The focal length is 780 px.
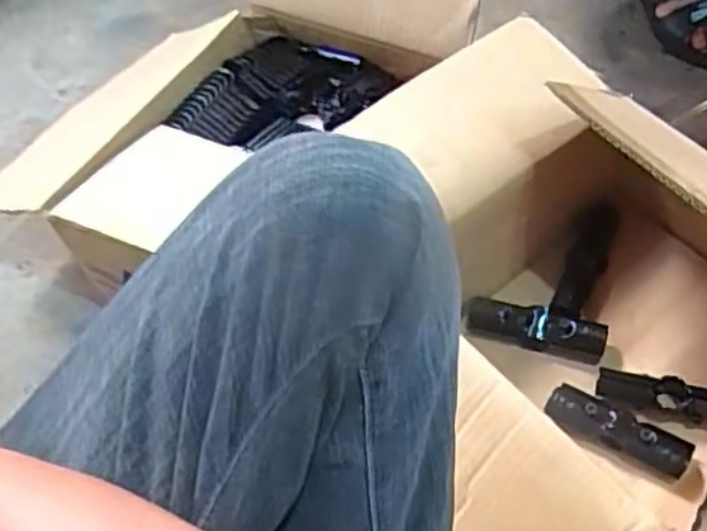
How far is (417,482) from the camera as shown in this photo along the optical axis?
41.1cm

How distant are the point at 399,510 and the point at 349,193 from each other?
16.8cm

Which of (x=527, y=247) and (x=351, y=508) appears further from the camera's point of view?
(x=527, y=247)

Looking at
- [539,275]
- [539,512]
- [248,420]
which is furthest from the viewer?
[539,275]

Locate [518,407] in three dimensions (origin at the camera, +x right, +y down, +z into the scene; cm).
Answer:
(12.0, 10.2, 54.6)

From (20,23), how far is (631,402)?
105.3 centimetres

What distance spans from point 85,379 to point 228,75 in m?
0.55

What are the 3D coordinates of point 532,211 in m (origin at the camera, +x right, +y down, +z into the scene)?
(0.173, -0.052, 0.733)

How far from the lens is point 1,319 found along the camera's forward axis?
91.1 centimetres

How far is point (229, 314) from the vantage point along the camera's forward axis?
368 mm

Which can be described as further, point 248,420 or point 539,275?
point 539,275

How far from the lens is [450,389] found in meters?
0.42

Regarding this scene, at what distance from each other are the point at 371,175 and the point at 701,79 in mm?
711

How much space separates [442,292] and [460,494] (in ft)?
0.76

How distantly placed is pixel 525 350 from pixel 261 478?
0.39m

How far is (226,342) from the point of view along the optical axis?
0.37 metres

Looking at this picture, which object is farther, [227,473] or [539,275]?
[539,275]

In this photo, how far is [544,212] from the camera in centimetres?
74.4

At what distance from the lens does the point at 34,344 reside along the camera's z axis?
2.862 feet

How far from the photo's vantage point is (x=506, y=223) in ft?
2.36

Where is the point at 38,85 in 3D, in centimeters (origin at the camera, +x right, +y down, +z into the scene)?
(-39.3, -23.0, 117.6)

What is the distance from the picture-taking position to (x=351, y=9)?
2.920 feet

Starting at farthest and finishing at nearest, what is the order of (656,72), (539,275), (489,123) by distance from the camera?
(656,72) > (539,275) > (489,123)
